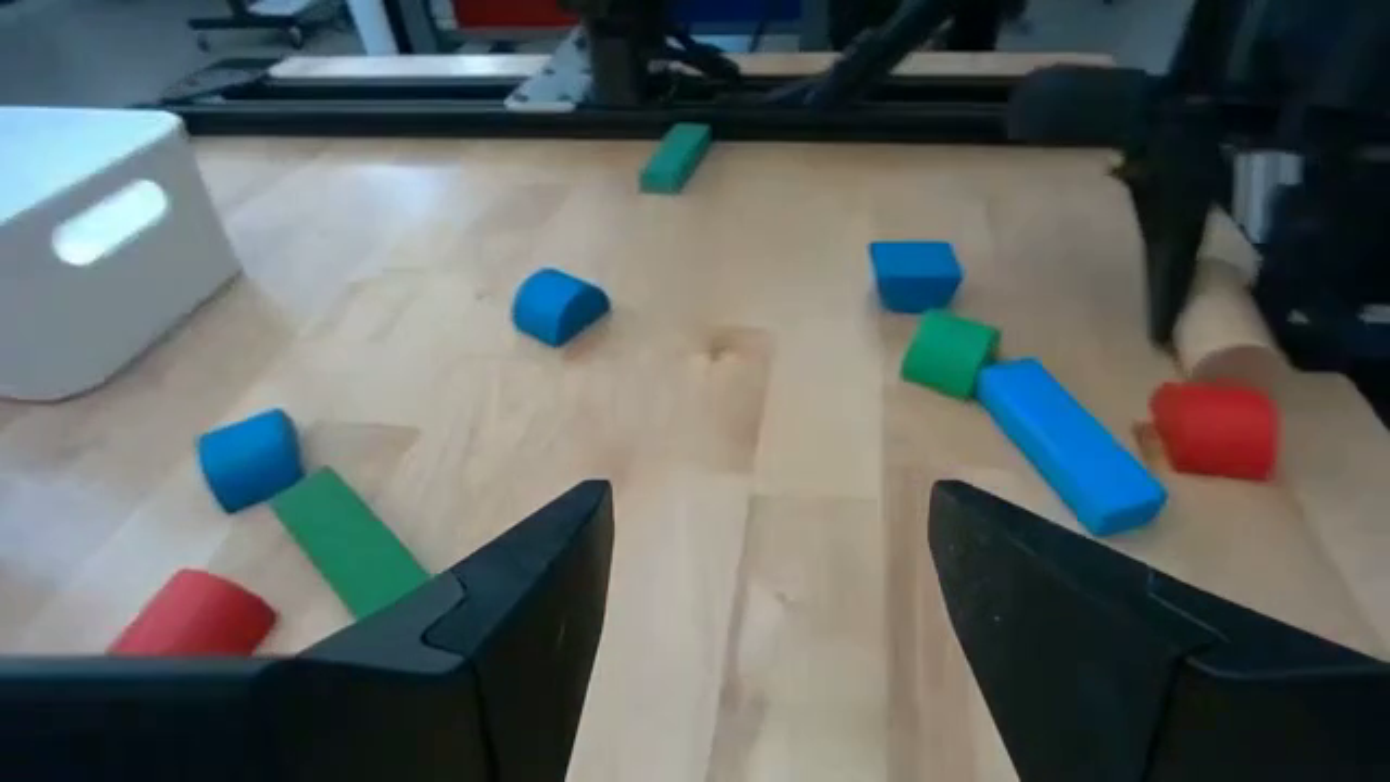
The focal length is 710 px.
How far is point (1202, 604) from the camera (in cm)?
6.5
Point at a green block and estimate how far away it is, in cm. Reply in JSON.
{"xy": [370, 568], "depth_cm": 22.5}
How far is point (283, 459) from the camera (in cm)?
26.6
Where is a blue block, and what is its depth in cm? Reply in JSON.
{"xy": [1097, 476], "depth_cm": 23.5}
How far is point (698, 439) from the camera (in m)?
0.278
